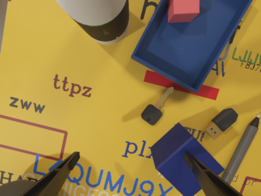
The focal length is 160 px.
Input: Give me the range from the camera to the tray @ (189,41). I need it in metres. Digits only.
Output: 0.154
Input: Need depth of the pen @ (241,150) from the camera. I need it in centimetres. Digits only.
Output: 16.3
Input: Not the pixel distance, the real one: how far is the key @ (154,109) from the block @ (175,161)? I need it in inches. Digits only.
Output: 2.1
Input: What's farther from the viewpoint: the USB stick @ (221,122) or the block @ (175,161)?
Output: USB stick
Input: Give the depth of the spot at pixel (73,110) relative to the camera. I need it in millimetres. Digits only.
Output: 167
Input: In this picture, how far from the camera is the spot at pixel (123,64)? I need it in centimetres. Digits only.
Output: 16.0
